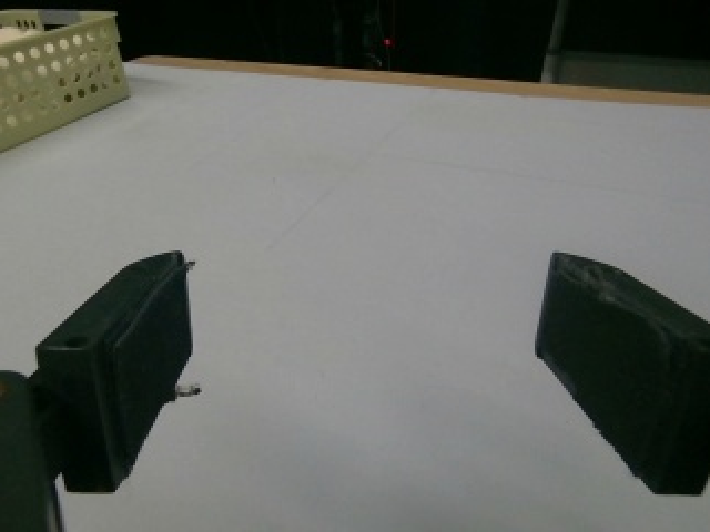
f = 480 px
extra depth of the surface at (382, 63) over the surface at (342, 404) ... 62.5 inches
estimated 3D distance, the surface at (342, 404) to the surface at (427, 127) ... 10.6 inches
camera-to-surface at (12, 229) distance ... 11.9 inches
